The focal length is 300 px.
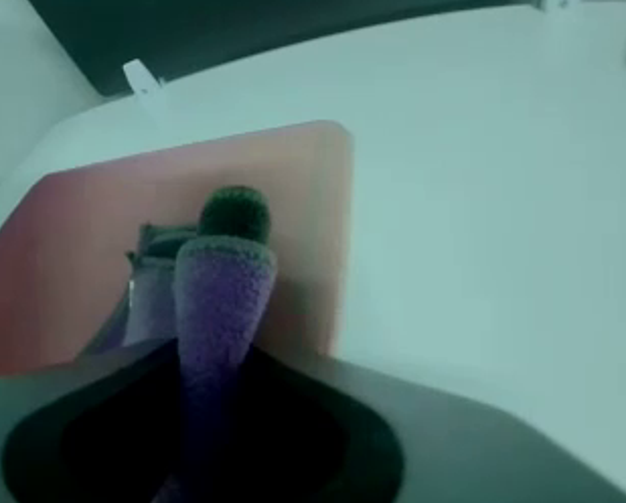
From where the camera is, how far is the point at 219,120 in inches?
10.80

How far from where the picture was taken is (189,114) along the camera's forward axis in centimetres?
29.8

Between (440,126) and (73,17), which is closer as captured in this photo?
(440,126)

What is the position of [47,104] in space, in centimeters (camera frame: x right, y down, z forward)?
(-57.4, -31.5, 45.6)

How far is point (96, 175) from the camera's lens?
0.282 metres

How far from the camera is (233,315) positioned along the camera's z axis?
93 millimetres

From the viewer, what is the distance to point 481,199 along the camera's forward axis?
0.170 m

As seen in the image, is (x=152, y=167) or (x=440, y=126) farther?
(x=152, y=167)

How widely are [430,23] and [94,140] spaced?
459 mm

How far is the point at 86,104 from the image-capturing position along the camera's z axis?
0.550 metres

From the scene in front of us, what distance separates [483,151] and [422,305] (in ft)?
0.345

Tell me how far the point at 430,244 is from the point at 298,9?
0.938 feet

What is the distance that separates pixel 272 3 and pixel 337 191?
9.69 inches

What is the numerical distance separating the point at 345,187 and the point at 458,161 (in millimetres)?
72

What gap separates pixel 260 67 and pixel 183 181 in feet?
0.575

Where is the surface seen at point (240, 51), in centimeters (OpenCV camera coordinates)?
(-7.9, -24.8, 32.4)

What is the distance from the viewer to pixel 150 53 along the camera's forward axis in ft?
1.057

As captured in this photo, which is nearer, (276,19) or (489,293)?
(489,293)

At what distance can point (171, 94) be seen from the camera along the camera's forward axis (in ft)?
1.124

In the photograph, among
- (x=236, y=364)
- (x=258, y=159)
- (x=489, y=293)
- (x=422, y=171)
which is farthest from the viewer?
(x=258, y=159)

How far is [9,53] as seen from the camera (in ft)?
1.116

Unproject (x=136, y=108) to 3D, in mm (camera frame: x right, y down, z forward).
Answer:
(-248, -205, 359)

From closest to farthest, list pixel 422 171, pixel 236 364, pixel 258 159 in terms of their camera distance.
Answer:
pixel 236 364, pixel 422 171, pixel 258 159
